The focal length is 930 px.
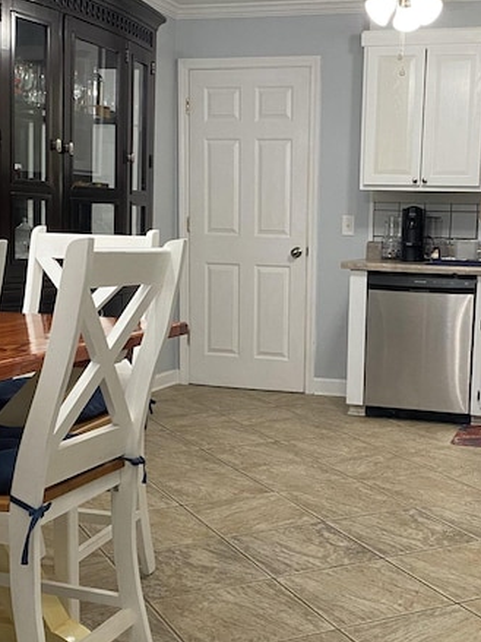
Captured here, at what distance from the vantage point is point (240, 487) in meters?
3.91

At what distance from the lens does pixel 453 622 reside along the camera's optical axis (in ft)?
8.33

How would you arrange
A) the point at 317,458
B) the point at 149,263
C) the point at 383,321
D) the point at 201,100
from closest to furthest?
the point at 149,263 < the point at 317,458 < the point at 383,321 < the point at 201,100

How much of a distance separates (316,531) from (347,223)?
3.01 m

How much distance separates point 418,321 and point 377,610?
9.09 ft

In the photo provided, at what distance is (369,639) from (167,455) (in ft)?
6.96

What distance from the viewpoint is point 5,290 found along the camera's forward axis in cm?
396

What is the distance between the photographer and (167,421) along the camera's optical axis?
522cm

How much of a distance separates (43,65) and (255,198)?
88.8 inches

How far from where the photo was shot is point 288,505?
12.0ft

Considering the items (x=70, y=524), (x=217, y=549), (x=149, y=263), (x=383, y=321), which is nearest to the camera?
(x=149, y=263)

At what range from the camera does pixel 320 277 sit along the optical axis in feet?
19.9

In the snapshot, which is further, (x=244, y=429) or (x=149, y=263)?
(x=244, y=429)

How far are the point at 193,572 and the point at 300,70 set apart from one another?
3.92 m

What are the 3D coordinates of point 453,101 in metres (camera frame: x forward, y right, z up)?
(5.33, 1.23, 1.27)

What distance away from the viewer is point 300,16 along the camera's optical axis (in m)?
5.99

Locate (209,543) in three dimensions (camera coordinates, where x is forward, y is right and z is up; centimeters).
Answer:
(320, -10, -77)

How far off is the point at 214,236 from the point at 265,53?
1226 mm

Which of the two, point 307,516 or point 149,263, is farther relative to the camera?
point 307,516

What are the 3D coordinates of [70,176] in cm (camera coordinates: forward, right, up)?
(435, -77, 66)

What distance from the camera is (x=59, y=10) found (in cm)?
419

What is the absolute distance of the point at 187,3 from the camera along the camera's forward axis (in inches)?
241

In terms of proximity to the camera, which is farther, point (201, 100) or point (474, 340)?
point (201, 100)
